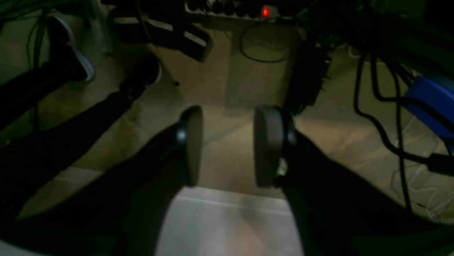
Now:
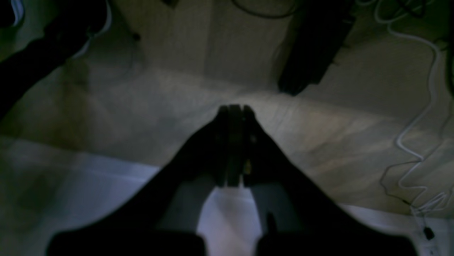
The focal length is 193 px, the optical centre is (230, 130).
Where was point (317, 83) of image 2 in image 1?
[312, 105]
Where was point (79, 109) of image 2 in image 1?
[131, 139]
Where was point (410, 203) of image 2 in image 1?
[425, 206]
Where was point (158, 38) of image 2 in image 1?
[192, 83]
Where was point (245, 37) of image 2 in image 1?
[254, 77]
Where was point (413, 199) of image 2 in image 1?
[427, 201]
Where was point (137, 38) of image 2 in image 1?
[177, 84]
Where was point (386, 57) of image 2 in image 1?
[365, 81]
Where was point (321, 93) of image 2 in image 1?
[319, 112]
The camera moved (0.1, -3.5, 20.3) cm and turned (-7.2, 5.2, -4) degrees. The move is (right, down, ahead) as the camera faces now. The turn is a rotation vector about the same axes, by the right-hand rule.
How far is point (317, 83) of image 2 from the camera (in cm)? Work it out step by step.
Match in image 1: (312, 105)
Lens distortion: small
Corrected for the turn = (312, 105) rotated by (7.2, -5.2, 4) degrees = (296, 86)
Disparity in x = 296 - 317 = -21 px
Pixels from centre = 296 - 230 = 66 px
Depth = (focal length * move right - pixels from centre * move ahead) / disparity = (193 * 0.1 - 66 * 20.3) / (-21) = (19.3 - 1339.8) / (-21) = -1320.5 / (-21) = 62.9 cm
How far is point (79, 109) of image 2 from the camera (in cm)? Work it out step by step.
Match in image 1: (131, 139)
Lens distortion: small
Corrected for the turn = (131, 139) rotated by (7.2, -5.2, 4) degrees = (108, 107)
Disparity in x = 108 - 79 = 29 px
Pixels from centre = 108 - 230 = -122 px
Depth = (focal length * move right - pixels from centre * move ahead) / disparity = (193 * 0.1 - (-122) * 20.3) / 29 = (19.3 - (-2476.6)) / 29 = 2495.9 / 29 = 86.1 cm
